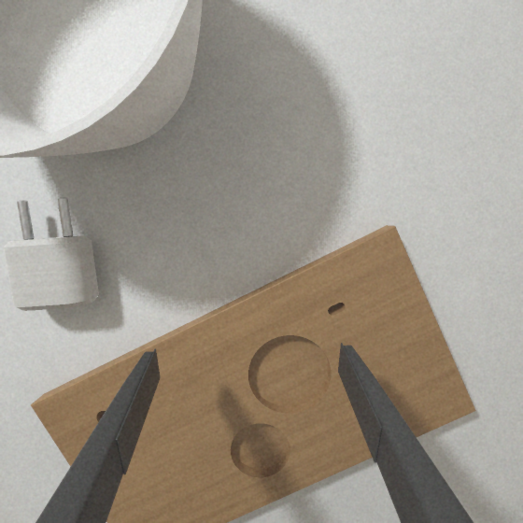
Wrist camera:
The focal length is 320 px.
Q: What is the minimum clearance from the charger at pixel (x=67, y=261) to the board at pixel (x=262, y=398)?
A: 33 millimeters.
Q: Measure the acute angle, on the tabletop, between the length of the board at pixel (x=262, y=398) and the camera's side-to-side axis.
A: 27°.
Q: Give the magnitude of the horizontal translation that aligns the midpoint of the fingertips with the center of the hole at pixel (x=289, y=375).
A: 30 millimeters.
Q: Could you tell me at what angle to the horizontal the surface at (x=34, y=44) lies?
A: 0°.
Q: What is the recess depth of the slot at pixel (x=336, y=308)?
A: 8 millimeters.
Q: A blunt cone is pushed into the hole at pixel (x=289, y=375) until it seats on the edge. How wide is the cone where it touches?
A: 43 millimeters.
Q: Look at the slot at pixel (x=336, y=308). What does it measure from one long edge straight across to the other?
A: 5 millimeters.
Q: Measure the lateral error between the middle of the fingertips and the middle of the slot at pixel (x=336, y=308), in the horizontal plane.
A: 44 millimeters.
